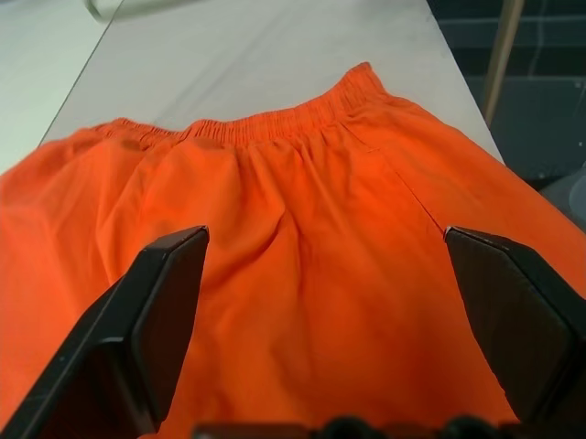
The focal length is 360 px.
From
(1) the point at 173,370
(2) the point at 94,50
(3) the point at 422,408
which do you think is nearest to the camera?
(1) the point at 173,370

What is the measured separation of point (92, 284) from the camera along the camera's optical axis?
0.201 m

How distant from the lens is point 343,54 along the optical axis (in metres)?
0.311

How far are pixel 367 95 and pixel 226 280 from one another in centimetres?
15.9

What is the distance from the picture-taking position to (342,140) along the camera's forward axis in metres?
0.230

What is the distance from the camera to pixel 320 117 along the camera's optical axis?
0.251 m

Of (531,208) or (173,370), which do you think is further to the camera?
(531,208)

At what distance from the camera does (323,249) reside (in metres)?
0.186

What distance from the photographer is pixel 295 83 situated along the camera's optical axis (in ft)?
1.002

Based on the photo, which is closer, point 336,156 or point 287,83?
point 336,156

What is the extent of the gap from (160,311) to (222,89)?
0.961ft

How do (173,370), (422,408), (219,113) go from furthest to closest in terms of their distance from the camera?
(219,113) → (422,408) → (173,370)

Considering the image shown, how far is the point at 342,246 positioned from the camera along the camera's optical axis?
185mm

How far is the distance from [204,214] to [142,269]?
0.417ft

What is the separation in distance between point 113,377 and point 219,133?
22.0 centimetres

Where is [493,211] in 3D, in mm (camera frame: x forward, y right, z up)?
(173, 97, 4)

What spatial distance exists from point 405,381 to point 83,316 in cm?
12.3

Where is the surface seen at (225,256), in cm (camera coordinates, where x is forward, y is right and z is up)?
(17.9, -3.3, -1.8)

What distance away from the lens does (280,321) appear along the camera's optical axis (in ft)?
0.526

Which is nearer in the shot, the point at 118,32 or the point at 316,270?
the point at 316,270

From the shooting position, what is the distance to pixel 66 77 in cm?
41.8

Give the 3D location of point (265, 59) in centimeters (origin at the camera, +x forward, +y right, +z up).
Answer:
(33.7, -2.6, 15.1)

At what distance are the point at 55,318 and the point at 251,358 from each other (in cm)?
12.2
